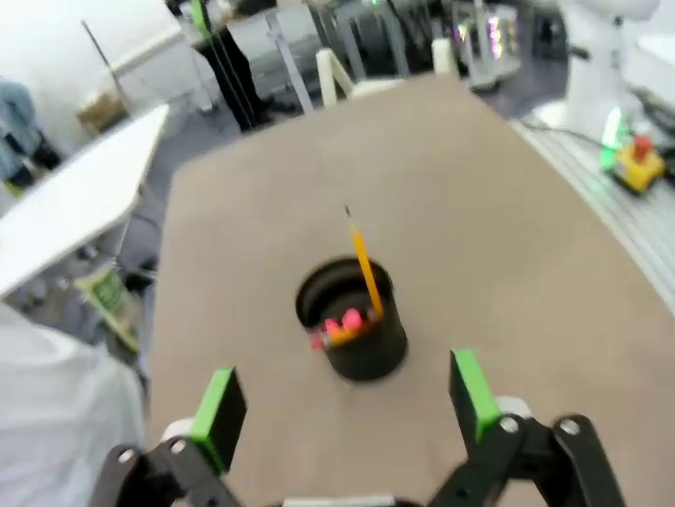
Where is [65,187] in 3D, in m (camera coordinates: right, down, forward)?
(-0.865, -0.231, 0.984)

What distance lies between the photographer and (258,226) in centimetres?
55.0

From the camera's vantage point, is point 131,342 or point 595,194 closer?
point 595,194

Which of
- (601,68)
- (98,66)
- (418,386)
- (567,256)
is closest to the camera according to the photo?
(418,386)

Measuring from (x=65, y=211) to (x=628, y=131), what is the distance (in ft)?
4.447

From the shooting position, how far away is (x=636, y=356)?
0.934 feet

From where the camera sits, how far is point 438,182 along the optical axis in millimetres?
506

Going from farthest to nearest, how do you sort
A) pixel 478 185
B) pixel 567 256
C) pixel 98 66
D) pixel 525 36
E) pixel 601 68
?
pixel 98 66 > pixel 525 36 > pixel 601 68 > pixel 478 185 > pixel 567 256

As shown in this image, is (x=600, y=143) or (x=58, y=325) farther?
(x=58, y=325)

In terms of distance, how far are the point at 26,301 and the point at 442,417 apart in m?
3.420

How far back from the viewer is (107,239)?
99.30 inches

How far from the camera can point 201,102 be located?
3.330 metres

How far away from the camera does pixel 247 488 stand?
31.8 centimetres

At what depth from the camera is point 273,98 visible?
292.4cm

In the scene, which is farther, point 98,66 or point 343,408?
point 98,66

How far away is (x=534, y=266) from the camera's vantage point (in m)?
0.383

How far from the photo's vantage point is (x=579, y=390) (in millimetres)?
290

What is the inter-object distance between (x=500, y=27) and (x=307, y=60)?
1.750 metres

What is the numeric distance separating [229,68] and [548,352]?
2492mm

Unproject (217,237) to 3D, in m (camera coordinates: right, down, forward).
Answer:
(-0.183, -0.035, 0.560)

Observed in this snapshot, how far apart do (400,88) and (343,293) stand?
0.533 meters

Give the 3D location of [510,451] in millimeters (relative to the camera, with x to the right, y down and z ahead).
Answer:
(45, 50, 84)

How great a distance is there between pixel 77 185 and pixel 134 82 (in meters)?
2.908
